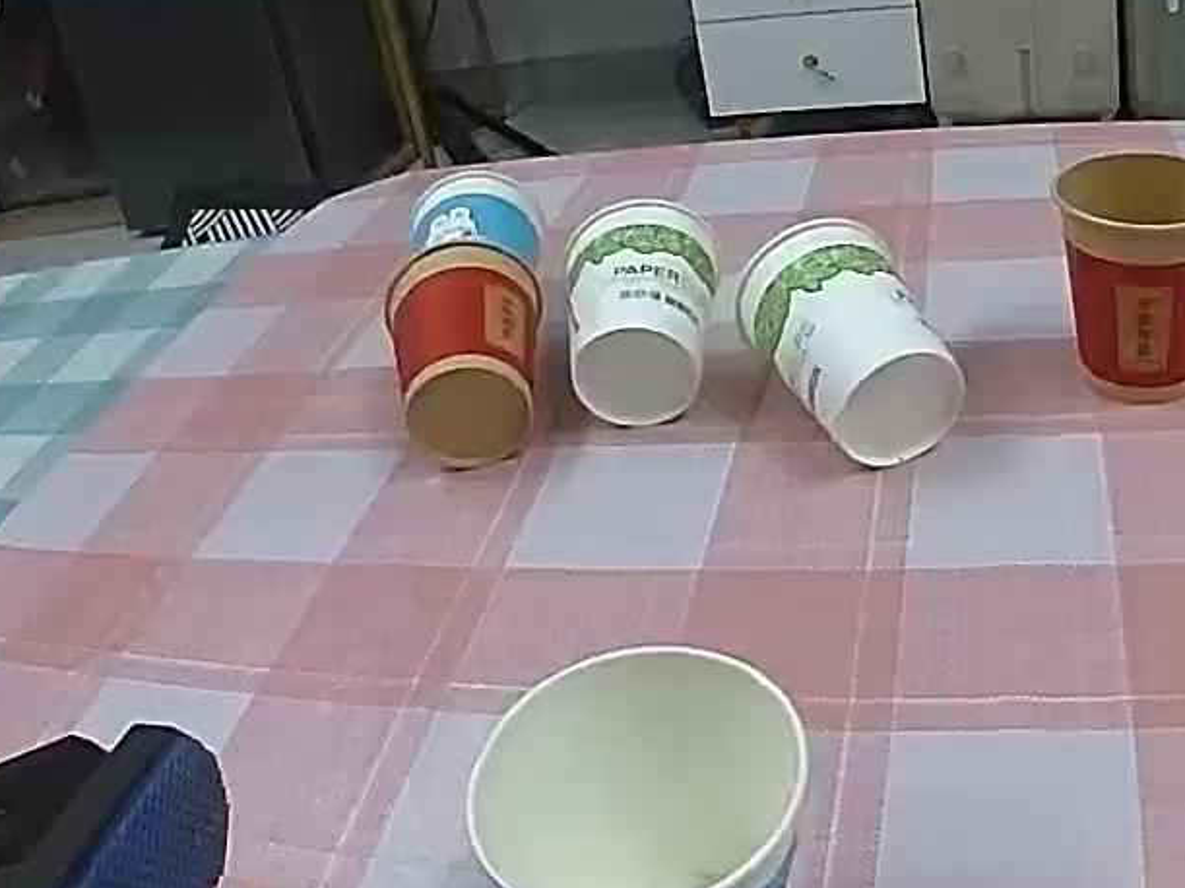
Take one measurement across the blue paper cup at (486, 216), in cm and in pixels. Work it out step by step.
True size ~ 6.7 cm
Endpoints: (413, 206), (538, 224)
Apparent size = sqrt((538 - 413)**2 + (224 - 206)**2) = 126 px
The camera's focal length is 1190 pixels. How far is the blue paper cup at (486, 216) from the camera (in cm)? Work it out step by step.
Depth = focal length * true size / apparent size = 1190 * 6.7 / 126 = 63.3 cm
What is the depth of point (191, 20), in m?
1.925
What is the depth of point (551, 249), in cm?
68.5
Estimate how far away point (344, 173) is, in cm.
213.9
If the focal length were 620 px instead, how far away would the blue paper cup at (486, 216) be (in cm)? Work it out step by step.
Depth = focal length * true size / apparent size = 620 * 6.7 / 126 = 33.0 cm
